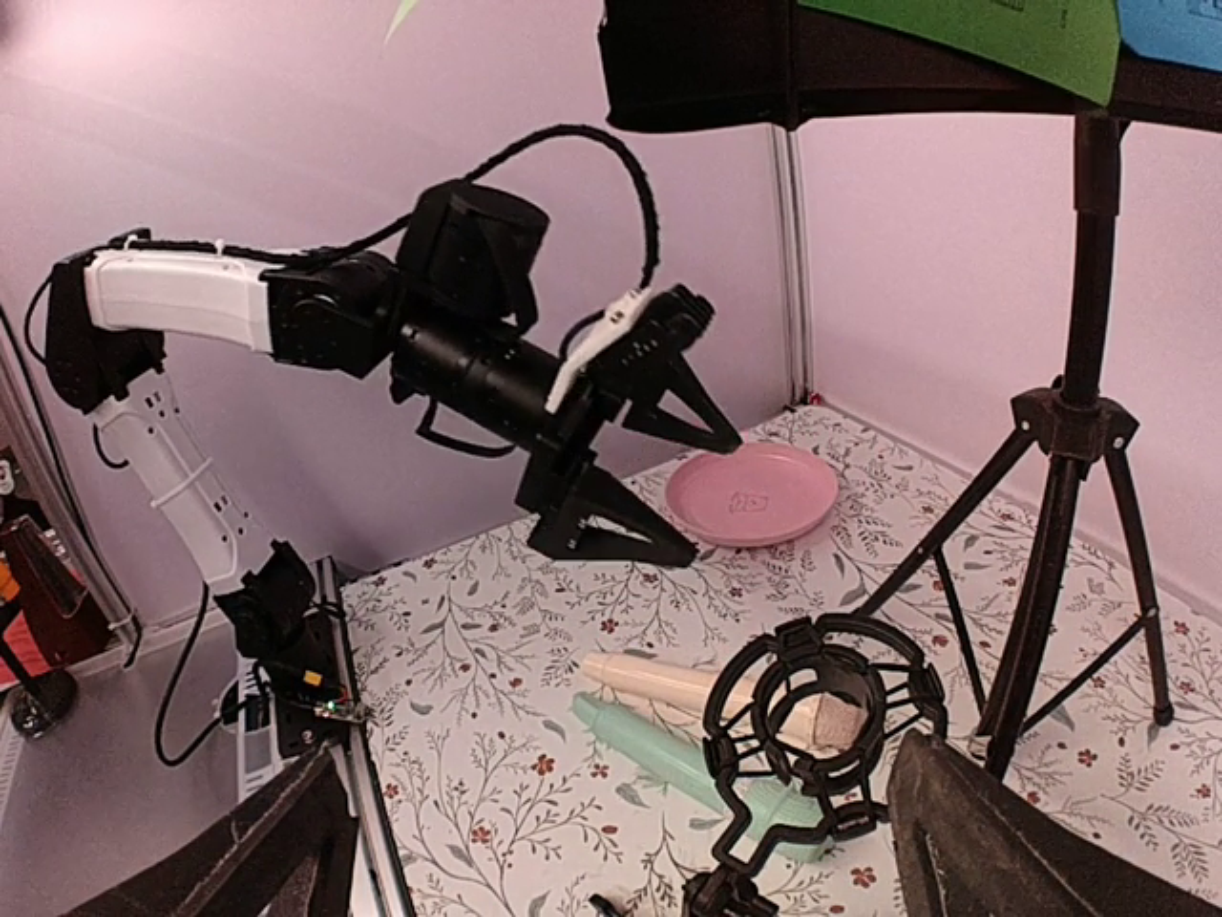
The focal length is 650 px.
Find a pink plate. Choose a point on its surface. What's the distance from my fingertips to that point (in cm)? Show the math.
Where the fingertips would meet: at (622, 788), depth ≈ 9.3 cm
Pink plate: at (760, 495), depth ≈ 74.4 cm
Ahead = object depth − fingertip depth = 74.4 − 9.3 = 65.1 cm
Right of the fingertips ≈ 16.9 cm
Down from the fingertips ≈ -0.6 cm
Straight-line distance = √(ahead² + right² + down²) = √(65.1² + 16.9² + (-0.6)²) = 67.3 cm
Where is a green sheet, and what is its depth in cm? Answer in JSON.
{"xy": [1062, 42], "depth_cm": 14.9}
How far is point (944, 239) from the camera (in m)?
0.66
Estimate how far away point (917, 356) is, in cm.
75.9
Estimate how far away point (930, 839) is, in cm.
8.1
